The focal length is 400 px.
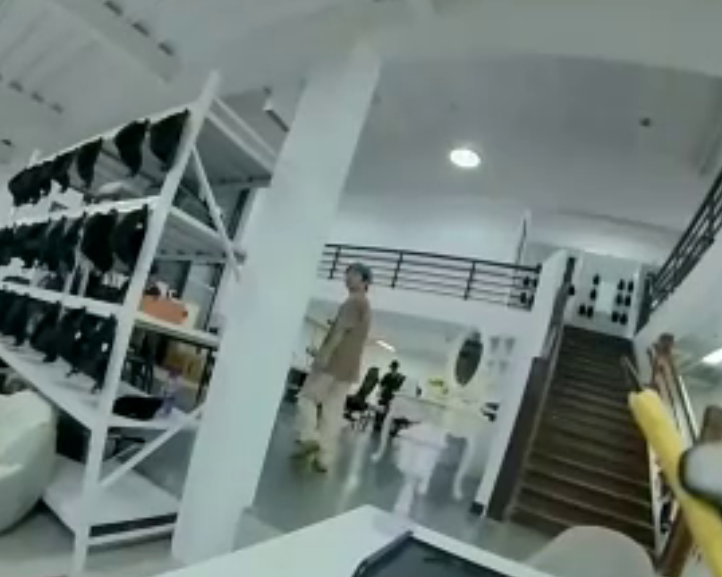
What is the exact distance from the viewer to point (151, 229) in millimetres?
1404

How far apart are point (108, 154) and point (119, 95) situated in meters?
2.161

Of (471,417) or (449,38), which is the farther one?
(471,417)

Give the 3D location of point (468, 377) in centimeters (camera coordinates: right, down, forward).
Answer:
(112.2, 88.5, 406.4)

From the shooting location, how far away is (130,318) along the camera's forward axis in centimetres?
132.6

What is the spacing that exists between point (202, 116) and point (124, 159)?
1.297ft

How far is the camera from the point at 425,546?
356 millimetres

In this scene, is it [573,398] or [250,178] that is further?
[573,398]

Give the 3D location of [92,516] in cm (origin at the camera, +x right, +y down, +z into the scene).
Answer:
(-112.6, 89.2, 128.7)

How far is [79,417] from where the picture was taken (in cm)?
129.0

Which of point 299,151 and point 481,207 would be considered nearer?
point 299,151

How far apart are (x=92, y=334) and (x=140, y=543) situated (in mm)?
990

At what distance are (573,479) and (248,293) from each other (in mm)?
3344

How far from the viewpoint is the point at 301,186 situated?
1.849 metres

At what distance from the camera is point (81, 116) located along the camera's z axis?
3.870 meters

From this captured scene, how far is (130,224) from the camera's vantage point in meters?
1.366

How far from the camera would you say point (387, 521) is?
1.888ft
